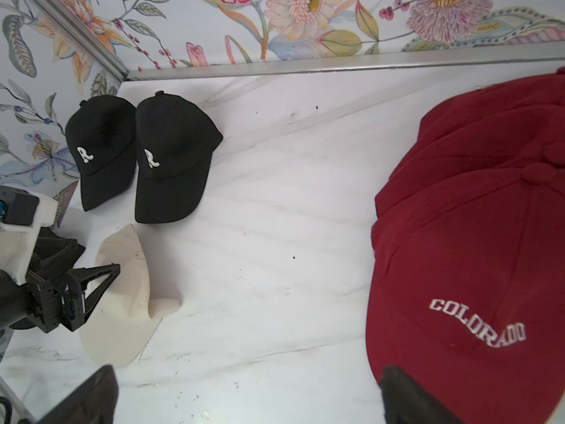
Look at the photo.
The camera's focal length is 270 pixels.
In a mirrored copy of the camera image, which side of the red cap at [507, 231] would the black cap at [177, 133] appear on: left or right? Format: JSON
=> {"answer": "right"}
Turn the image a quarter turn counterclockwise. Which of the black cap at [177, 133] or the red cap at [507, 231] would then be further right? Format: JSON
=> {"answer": "the red cap"}
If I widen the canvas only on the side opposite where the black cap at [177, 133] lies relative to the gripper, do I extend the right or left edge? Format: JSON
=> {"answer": "right"}
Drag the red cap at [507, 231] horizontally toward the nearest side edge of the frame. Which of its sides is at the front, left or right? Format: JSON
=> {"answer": "right"}
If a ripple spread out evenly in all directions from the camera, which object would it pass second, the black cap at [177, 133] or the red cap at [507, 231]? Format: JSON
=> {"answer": "the black cap"}
